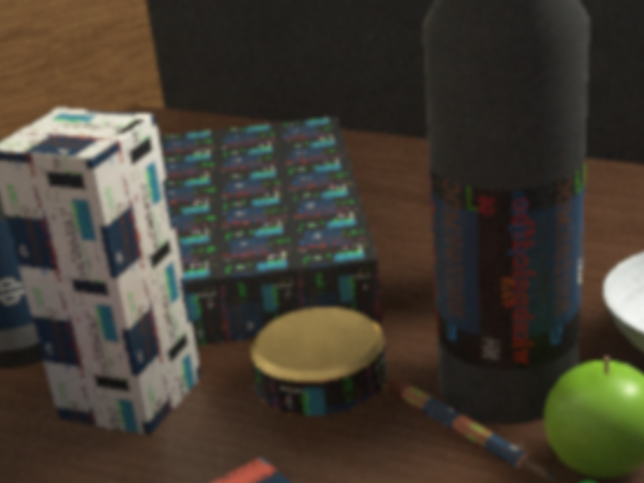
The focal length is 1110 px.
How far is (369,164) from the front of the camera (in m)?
1.044

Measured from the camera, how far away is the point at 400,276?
2.770 feet

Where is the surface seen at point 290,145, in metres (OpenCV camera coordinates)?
(-0.026, -0.081, 0.961)

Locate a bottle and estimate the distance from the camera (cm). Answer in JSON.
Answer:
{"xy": [507, 157], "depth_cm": 58.7}

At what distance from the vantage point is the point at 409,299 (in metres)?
0.811

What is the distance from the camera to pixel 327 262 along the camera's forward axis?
0.762m

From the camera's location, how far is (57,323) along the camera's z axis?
2.213 feet

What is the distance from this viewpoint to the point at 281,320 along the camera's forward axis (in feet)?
2.399

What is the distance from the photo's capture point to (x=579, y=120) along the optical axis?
0.597 metres

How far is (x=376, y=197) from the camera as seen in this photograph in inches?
38.49

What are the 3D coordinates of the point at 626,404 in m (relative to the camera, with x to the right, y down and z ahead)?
(0.162, 0.086, 0.580)
